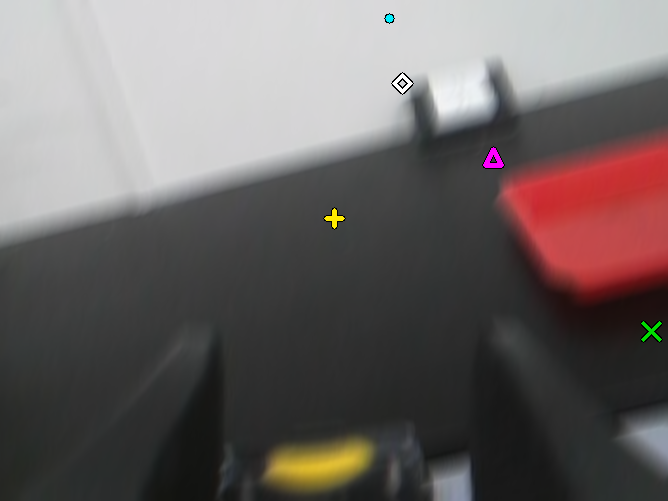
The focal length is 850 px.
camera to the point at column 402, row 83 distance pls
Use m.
1.27 m.
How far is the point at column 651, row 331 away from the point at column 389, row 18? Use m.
0.71 m.
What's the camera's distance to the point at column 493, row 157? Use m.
1.12 m.
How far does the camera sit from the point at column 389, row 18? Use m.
1.23 m.
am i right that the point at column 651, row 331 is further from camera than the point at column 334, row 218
No.
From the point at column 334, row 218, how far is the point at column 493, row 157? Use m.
0.23 m.
